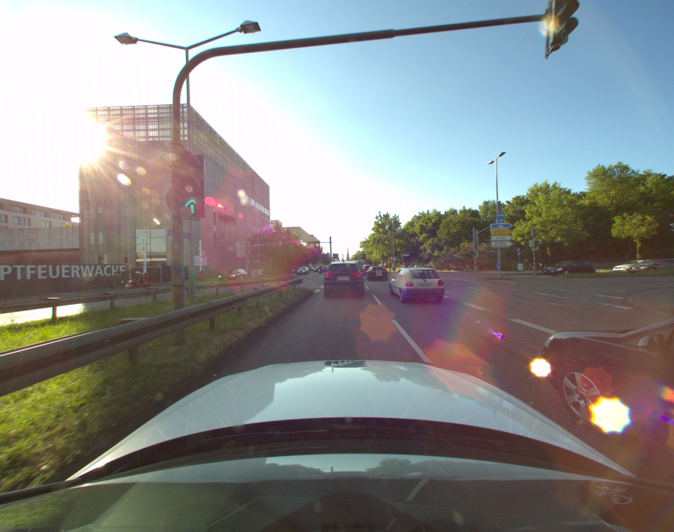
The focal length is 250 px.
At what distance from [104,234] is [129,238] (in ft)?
13.0

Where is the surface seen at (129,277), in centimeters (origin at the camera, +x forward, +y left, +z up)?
(2311, 1945, -116)

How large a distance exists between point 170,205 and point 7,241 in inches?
2389

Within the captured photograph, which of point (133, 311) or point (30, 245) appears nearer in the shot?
point (133, 311)

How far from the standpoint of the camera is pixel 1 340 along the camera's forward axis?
180 inches

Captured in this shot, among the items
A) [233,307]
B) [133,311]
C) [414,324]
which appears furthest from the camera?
[133,311]

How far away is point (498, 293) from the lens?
1246 centimetres

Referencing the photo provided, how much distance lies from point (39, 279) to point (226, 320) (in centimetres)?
2451

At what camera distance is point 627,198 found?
43730 mm

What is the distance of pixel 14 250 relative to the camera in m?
39.7

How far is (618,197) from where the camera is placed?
3880 cm

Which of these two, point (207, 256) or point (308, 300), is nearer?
point (308, 300)

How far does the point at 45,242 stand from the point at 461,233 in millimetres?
68711

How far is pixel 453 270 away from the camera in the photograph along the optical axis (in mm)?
42520

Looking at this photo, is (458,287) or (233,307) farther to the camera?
(458,287)

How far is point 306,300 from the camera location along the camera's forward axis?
1160 cm

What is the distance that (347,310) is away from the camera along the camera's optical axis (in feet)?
28.8

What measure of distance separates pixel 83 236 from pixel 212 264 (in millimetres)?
18649

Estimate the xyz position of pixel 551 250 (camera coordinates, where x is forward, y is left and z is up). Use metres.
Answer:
(38.67, -32.16, 2.14)

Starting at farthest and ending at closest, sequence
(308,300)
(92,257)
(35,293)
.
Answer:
(92,257)
(35,293)
(308,300)

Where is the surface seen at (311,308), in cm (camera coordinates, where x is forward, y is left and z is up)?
(940, 114, -162)

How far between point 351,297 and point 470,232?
4301 cm

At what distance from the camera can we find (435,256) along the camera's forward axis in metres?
49.4
